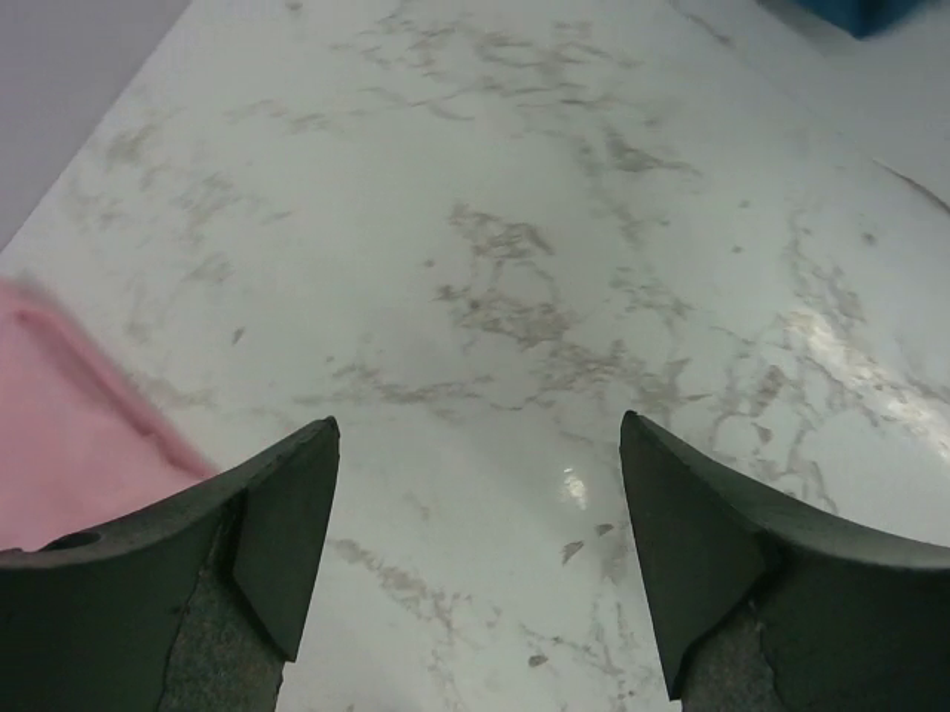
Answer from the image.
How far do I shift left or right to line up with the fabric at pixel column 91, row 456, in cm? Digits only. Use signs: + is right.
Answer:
-22.9
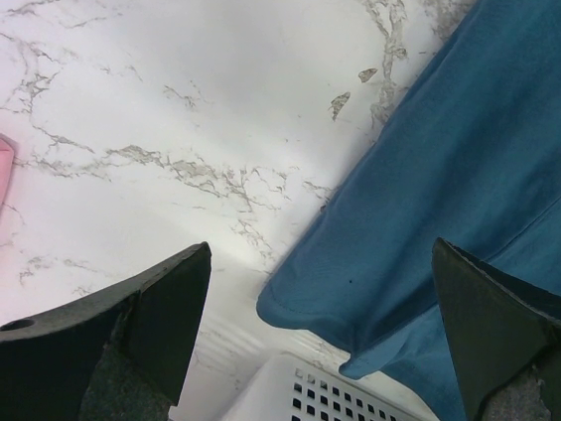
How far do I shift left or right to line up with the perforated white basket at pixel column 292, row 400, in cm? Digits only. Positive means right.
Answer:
-1.8
